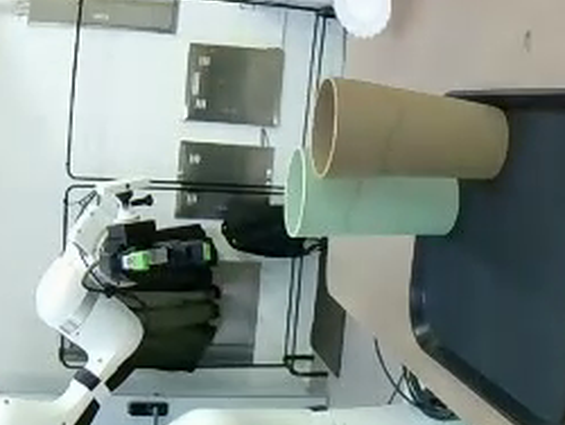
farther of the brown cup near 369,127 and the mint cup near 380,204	The mint cup.
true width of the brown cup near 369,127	6.9 cm.
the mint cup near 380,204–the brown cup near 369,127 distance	12.3 cm.
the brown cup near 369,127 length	16.9 cm.
